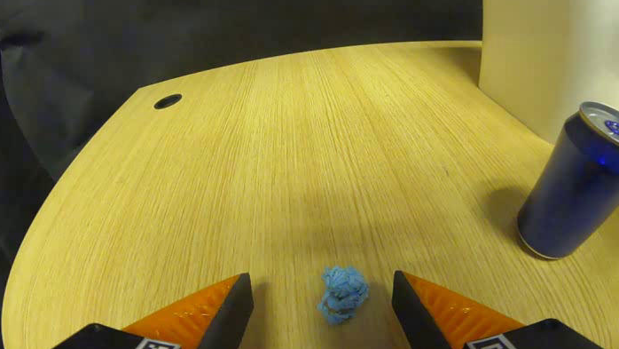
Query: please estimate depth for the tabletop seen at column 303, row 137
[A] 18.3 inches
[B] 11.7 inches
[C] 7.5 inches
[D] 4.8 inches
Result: B
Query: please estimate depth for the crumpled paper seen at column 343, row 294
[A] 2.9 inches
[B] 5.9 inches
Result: B
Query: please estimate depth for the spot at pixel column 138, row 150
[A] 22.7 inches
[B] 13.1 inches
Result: B
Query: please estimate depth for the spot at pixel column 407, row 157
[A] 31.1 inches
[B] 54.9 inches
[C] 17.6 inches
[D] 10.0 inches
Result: D
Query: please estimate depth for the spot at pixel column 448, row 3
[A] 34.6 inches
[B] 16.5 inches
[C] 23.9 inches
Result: B
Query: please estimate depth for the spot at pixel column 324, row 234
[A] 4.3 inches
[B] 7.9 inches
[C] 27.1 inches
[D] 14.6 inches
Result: B
